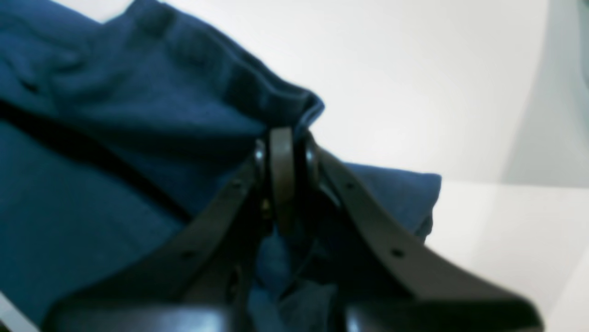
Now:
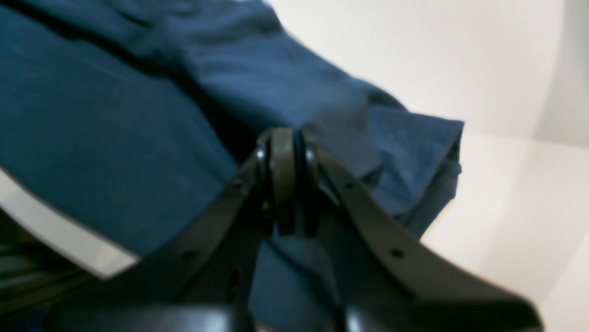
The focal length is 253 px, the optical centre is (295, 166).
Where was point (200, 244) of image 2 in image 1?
on the gripper
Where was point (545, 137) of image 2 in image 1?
[514, 178]
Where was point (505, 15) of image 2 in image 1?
[466, 45]
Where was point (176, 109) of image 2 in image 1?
[85, 173]
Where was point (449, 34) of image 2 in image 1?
[405, 70]
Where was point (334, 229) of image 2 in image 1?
on the gripper
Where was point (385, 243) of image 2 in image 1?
on the gripper
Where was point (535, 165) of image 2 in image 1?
[503, 211]
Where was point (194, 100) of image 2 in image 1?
[106, 162]
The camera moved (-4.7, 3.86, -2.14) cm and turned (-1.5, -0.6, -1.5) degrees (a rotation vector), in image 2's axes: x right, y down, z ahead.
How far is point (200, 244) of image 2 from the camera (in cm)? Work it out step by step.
Same point in image 1: it moves with the camera, so can't triangulate
Depth by eye ≈ 6.0 cm
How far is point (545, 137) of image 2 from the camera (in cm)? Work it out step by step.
Same point in image 1: (514, 178)
Lens distortion: small
With the camera's turn undone = (514, 178) rotated by (1.5, 0.6, 1.5) degrees = (518, 177)
Shift in y = 177 − 137 = 40 px
Pixels from centre = 177 − 166 = 11 px
Depth = (focal length × move down − pixels from centre × move ahead) / shift = (253 × 3.86 − 11 × (-2.14)) / 40 = (976.58 − (-23.54)) / 40 = 1000.12 / 40 = 25.0 cm
